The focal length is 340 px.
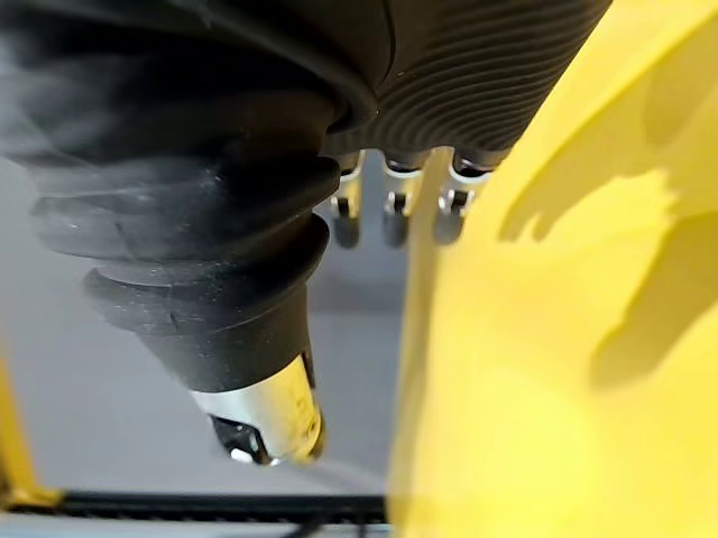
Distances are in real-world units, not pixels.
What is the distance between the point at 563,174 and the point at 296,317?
7.98 inches

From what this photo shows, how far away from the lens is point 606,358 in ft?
0.646

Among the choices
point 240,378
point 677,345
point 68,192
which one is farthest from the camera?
point 677,345

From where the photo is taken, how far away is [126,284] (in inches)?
2.72

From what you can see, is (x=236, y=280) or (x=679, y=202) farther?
(x=679, y=202)

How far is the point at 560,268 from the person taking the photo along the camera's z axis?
199mm

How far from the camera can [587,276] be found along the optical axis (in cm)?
19.7

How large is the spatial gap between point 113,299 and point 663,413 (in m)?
0.251

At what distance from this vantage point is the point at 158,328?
73 mm

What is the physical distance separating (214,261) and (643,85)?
259mm

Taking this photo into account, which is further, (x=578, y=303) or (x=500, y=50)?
(x=578, y=303)

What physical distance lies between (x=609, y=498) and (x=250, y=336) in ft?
0.805

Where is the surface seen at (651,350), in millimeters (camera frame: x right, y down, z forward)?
(164, 38, 185)

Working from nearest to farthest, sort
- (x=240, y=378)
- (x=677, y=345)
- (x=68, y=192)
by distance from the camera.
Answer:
(x=68, y=192) → (x=240, y=378) → (x=677, y=345)

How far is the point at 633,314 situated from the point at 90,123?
0.246m

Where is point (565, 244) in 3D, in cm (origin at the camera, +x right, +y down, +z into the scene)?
(12.5, -2.1, 19.9)

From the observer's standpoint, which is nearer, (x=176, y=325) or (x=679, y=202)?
(x=176, y=325)

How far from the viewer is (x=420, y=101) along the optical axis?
79mm

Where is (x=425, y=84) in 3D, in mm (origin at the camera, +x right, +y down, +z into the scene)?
(16, -43, 74)

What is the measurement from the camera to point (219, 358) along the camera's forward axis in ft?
0.266

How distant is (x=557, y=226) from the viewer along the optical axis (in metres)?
0.201

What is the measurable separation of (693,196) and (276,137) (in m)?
0.233

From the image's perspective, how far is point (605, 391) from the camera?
200 mm
